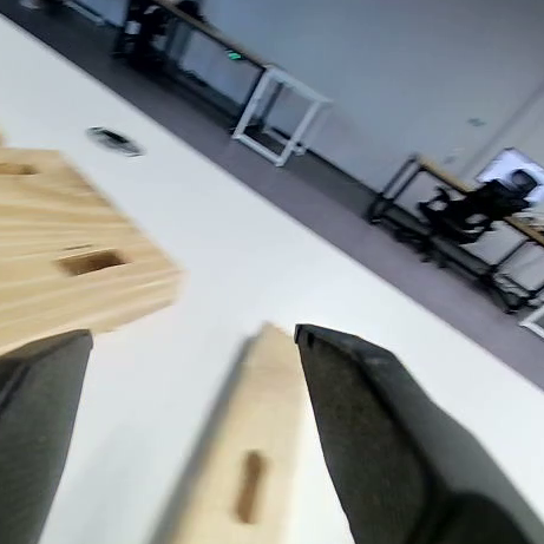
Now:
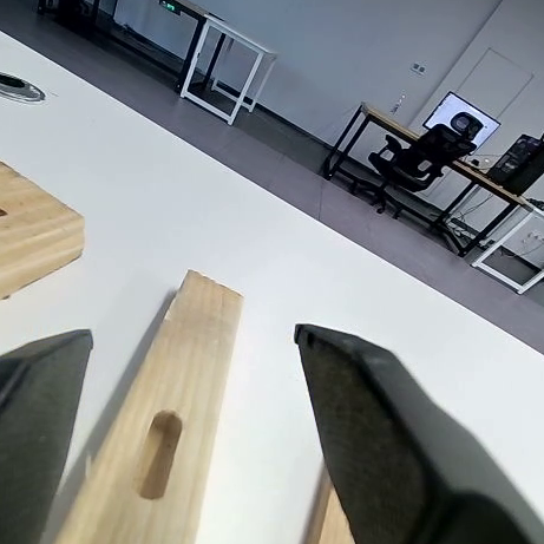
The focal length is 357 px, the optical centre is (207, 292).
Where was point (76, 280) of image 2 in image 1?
[172, 323]
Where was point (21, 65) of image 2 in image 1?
[121, 122]
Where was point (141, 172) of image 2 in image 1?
[218, 224]
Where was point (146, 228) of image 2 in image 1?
[225, 277]
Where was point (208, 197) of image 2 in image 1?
[274, 250]
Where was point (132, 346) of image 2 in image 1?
[219, 387]
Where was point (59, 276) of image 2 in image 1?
[160, 318]
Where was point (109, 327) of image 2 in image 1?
[200, 368]
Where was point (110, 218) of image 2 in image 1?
[195, 267]
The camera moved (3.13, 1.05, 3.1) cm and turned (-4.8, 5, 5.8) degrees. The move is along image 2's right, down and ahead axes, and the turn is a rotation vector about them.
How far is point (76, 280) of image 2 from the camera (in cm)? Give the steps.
In image 1: (172, 323)
Lens distortion: small
With the camera's turn undone = (172, 323) rotated by (4.8, -5, -5.8) degrees = (142, 298)
Parallax in x = 142 - 76 = 66 px
Pixels from centre = 142 - 207 = -65 px
Depth = (focal length * move right - pixels from centre * move ahead) / parallax = (357 * 3.13 - (-65) * 3.1) / 66 = (1117.41 - (-201.5)) / 66 = 1318.91 / 66 = 20.0 cm
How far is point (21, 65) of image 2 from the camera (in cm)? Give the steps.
In image 1: (121, 122)
Lens distortion: small
With the camera's turn undone = (121, 122) rotated by (4.8, -5, -5.8) degrees = (63, 90)
Parallax in x = 63 - 21 = 42 px
Pixels from centre = 63 - 207 = -144 px
Depth = (focal length * move right - pixels from centre * move ahead) / parallax = (357 * 3.13 - (-144) * 3.1) / 42 = (1117.41 - (-446.4)) / 42 = 1563.81 / 42 = 37.2 cm
